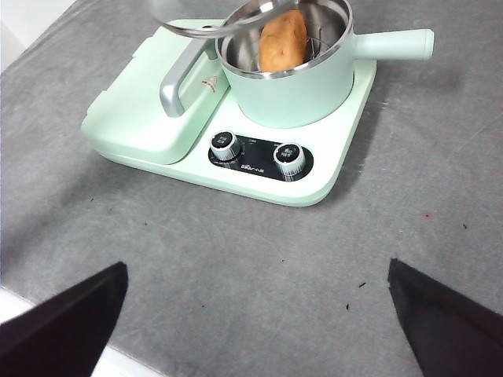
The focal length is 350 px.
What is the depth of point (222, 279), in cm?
40.6
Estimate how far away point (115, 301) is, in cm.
11.5
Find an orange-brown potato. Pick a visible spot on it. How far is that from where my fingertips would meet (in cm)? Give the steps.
Where the fingertips would meet: at (260, 272), depth ≈ 12.3 cm
Orange-brown potato: at (284, 38), depth ≈ 39.1 cm
Forward = object depth − fingertip depth = 39.1 − 12.3 = 26.8 cm
Right of the fingertips ≈ 2.8 cm
Down from the fingertips ≈ -19.3 cm
Straight-line distance = √(forward² + right² + down²) = √(26.8² + 2.8² + (-19.3)²) = 33.1 cm
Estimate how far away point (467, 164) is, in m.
0.409
